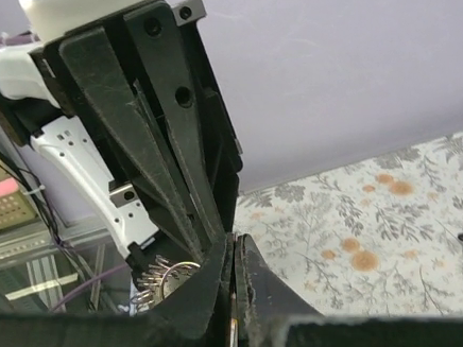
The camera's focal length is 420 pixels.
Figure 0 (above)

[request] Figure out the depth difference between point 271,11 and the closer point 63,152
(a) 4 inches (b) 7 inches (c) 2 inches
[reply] (b) 7 inches
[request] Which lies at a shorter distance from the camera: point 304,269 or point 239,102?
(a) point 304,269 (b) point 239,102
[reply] (a) point 304,269
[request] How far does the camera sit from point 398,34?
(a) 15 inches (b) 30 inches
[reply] (b) 30 inches
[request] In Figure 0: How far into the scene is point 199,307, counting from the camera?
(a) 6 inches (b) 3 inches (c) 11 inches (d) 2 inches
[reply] (b) 3 inches
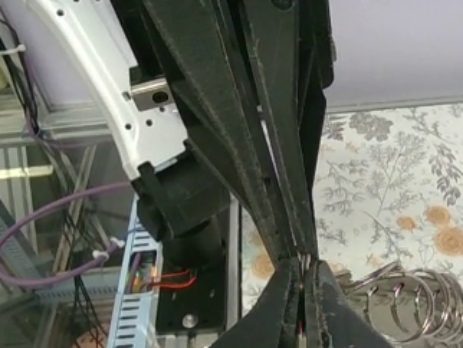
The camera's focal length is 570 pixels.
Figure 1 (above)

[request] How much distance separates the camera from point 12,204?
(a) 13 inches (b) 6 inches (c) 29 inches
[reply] (c) 29 inches
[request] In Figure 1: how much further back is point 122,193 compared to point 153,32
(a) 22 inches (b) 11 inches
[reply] (a) 22 inches
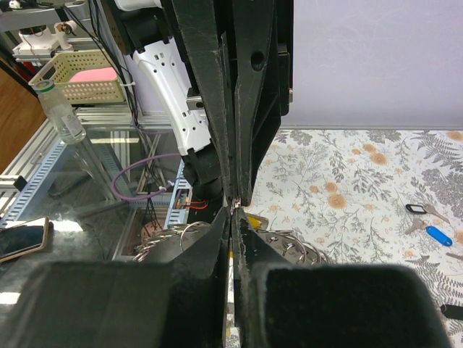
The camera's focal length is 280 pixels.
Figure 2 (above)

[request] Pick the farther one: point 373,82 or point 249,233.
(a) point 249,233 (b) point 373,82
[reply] (b) point 373,82
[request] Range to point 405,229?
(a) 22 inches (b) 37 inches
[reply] (a) 22 inches
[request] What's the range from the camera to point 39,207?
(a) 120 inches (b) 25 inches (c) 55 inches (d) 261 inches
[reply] (b) 25 inches
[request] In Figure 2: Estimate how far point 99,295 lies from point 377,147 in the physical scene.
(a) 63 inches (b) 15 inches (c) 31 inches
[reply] (c) 31 inches
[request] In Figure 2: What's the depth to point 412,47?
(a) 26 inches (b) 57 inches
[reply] (a) 26 inches
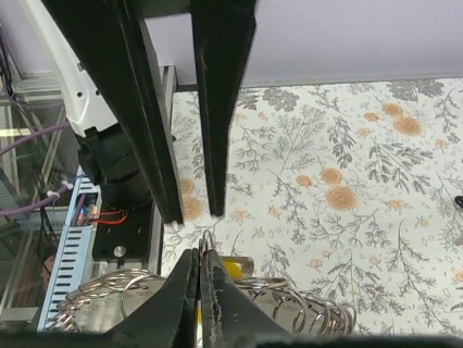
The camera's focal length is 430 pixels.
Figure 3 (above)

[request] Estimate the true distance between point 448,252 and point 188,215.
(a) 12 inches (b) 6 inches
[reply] (a) 12 inches
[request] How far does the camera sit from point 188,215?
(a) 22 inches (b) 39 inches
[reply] (a) 22 inches
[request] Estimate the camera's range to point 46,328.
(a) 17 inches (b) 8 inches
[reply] (a) 17 inches
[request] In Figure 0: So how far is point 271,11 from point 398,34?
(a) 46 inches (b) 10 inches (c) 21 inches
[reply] (b) 10 inches
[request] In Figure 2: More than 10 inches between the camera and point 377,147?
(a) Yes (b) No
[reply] (a) Yes
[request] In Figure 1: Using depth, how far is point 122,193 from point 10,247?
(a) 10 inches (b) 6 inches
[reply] (b) 6 inches
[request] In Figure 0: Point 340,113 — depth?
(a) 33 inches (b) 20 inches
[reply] (a) 33 inches
